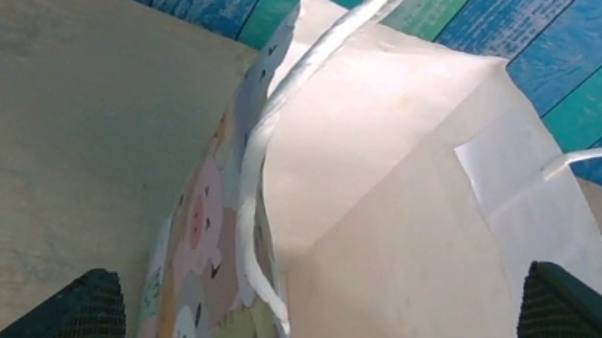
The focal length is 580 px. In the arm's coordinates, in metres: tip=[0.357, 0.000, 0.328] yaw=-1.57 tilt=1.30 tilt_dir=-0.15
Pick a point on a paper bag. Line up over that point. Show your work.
Paper bag: at (420, 230)
Spot straight below the gripper: below the picture
Error right in the picture ≈ 0.142 m
Error up in the picture ≈ 0.138 m
Picture right, in the arm's axes = (cos(yaw), sin(yaw)) = (cos(-1.57), sin(-1.57)) = (0.001, -1.000)
Picture up, in the arm's axes = (-sin(yaw), cos(yaw)) = (1.000, 0.001)
Move = error right × picture right + error up × picture up = 0.142 × (0.001, -1.000) + 0.138 × (1.000, 0.001) = (0.138, -0.142) m
Goal = tip + move = (0.357, 0.000) + (0.138, -0.142) = (0.495, -0.142) m
Distance to move = √(0.138² + (-0.142)²) = 0.198 m
Lined up already (within 0.02 m)? 0.198 ≥ 0.02, so no
